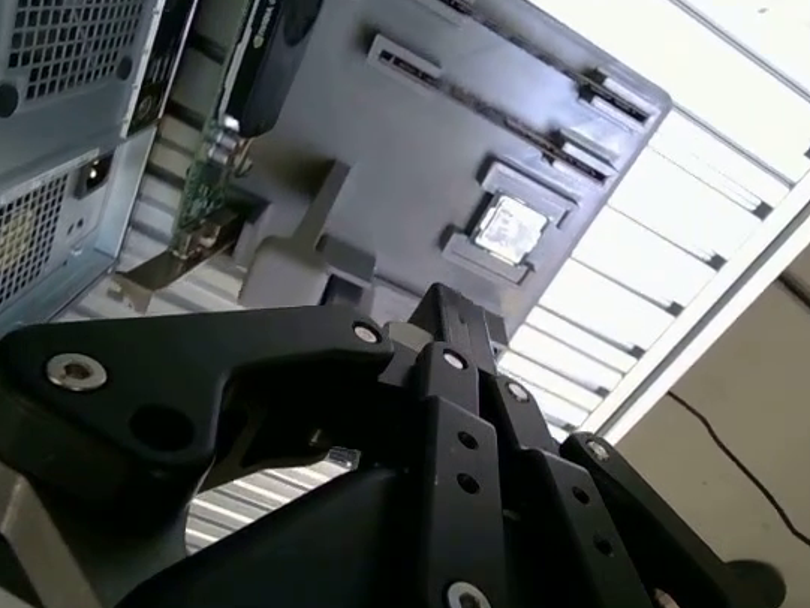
Question: To pick up the silver processor chip, how wide is it across? [mm]
Answer: 36 mm

